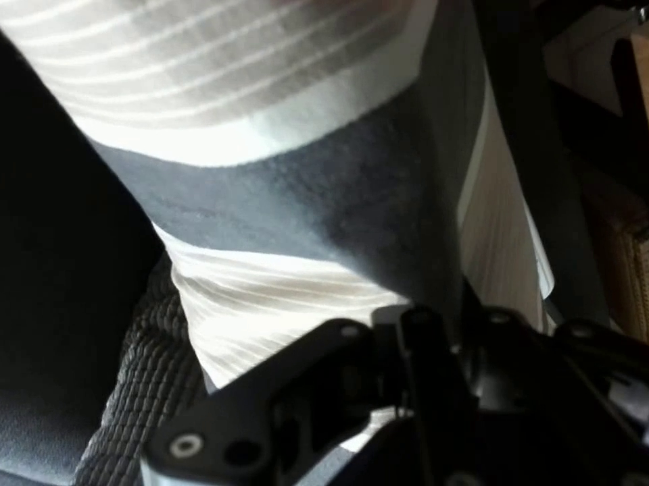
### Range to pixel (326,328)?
Roughly 121 millimeters

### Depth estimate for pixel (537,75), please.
Roughly 791 millimeters

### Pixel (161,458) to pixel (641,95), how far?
Roughly 652 millimeters

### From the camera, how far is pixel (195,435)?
Roughly 87 millimeters

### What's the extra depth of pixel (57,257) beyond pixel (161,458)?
Roughly 395 millimeters

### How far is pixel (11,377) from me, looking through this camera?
Roughly 445 millimeters

